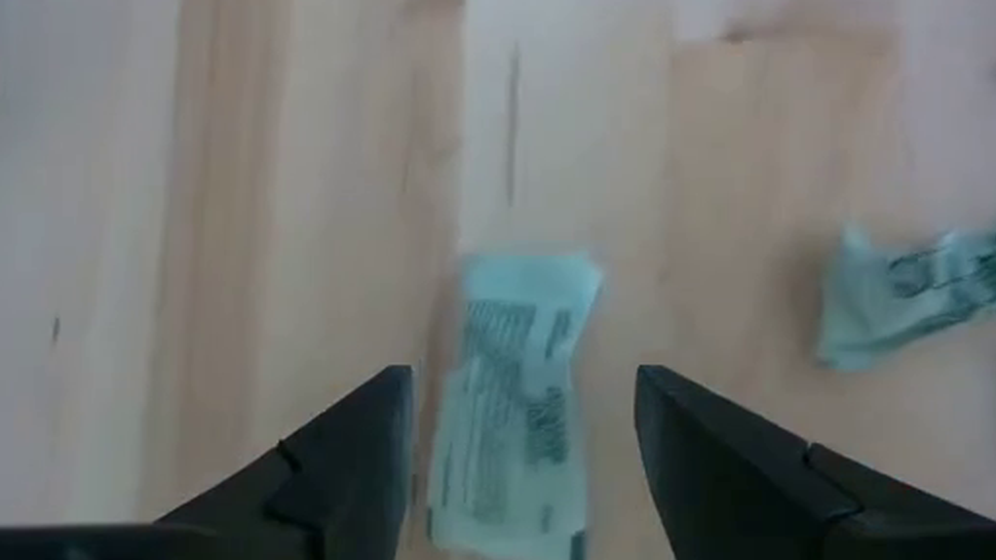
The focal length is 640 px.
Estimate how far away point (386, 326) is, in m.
0.13
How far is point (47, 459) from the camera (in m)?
0.14
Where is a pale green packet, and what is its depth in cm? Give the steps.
Position in the image: (509, 502)
Endpoints: (441, 407), (577, 414)
Apparent size = √((577 - 441)² + (414 - 407)²) = 136 px
Real size ≈ 2.7 cm
Distance from the camera = focal length × real size / apparent size = 640 × 2.7 / 136 = 12.7 cm
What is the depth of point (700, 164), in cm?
12.8
